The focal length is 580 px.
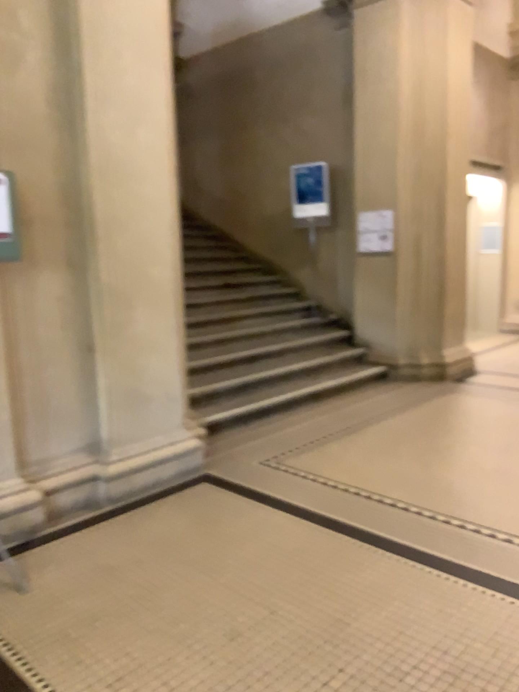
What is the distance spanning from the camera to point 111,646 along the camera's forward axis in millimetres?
2152

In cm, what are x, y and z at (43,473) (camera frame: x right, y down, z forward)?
(-120, 71, 321)

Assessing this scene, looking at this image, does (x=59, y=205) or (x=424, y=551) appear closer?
(x=424, y=551)

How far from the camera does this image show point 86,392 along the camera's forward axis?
11.3 ft

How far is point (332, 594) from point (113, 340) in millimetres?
1856

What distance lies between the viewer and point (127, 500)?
3398mm

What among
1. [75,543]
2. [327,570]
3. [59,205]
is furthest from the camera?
[59,205]

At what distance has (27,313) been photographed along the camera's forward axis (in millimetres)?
3094

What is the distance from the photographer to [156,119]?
3.55m

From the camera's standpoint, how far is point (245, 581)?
2545 millimetres

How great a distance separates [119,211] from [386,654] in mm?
2593

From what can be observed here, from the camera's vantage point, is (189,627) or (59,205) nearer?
(189,627)

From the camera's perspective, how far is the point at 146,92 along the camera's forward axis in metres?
3.43

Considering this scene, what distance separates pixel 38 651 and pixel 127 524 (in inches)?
40.2

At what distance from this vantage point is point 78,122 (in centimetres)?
322

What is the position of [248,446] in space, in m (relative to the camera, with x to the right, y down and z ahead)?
(-0.09, 0.76, 4.37)

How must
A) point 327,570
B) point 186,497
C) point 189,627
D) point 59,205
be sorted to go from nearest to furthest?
point 189,627 < point 327,570 < point 59,205 < point 186,497

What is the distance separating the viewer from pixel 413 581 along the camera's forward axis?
99.1 inches

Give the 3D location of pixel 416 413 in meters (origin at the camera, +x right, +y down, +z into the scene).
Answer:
(1.33, 0.60, 5.00)

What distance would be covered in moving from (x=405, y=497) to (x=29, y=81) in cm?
303

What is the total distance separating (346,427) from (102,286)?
2.32 metres

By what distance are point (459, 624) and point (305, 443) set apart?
87.3 inches

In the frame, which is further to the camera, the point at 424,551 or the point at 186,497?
the point at 186,497
